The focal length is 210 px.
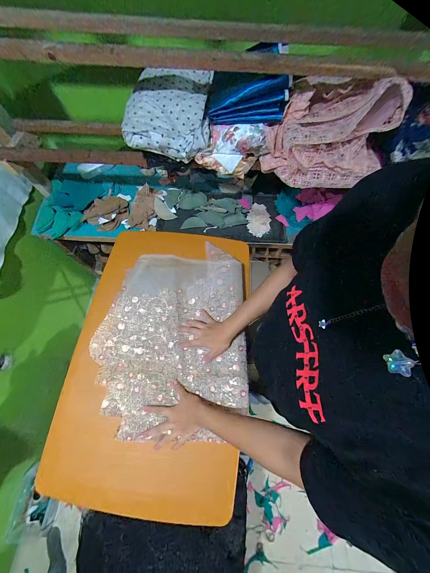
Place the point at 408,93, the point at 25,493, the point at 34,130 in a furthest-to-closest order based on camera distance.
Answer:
the point at 25,493
the point at 34,130
the point at 408,93

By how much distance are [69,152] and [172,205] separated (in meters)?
0.362

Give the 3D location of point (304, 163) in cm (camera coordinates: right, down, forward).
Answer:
(24.6, -34.0, 56.6)

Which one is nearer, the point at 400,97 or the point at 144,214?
the point at 400,97

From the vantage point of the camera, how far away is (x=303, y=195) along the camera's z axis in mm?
858

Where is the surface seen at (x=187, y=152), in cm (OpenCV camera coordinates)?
(-7.4, -36.2, 55.4)

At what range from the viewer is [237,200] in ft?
2.885

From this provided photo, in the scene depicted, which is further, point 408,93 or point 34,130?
point 34,130

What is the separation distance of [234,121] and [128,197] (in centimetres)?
57.6

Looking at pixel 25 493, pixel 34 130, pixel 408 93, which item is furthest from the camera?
pixel 25 493

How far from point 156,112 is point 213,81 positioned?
18.8 cm

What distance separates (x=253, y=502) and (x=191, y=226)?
52.67 inches

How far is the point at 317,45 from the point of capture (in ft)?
1.463

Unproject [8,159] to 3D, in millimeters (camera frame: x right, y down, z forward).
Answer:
(-654, -401, 650)

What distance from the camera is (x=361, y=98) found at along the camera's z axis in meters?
0.488

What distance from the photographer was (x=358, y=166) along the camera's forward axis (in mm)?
550

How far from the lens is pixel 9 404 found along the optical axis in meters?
1.010

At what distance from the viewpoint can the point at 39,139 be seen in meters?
0.775

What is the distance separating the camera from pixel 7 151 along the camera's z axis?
640 mm

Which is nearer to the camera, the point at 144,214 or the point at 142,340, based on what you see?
the point at 142,340

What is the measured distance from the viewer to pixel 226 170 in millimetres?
626

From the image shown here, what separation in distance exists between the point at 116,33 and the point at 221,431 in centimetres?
89.3

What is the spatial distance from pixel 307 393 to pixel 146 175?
3.399 ft
